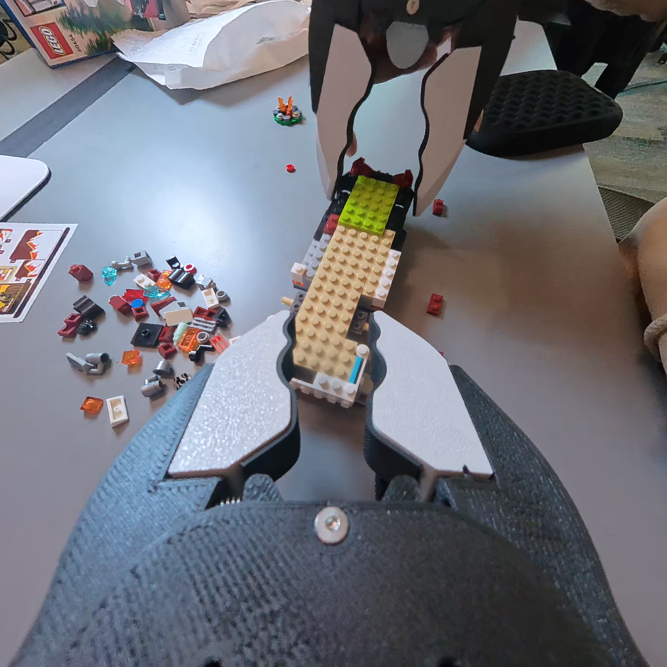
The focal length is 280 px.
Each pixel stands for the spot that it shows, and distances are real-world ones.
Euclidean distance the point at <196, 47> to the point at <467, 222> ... 14 inches.
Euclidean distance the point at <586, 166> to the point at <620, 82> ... 44 inches.
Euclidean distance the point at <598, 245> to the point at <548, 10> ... 38 inches.
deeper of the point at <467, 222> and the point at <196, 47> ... The point at <196, 47>.
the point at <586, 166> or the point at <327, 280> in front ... The point at <327, 280>.
